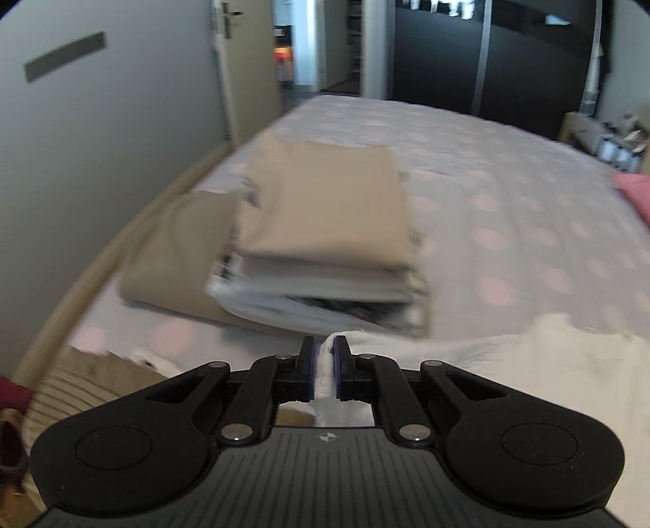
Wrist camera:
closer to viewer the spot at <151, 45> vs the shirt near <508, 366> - The shirt near <508, 366>.
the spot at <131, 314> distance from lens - 462 mm.
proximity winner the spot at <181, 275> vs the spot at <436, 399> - The spot at <436, 399>.
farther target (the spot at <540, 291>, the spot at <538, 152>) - The spot at <538, 152>.
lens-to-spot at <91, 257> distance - 1122 mm.
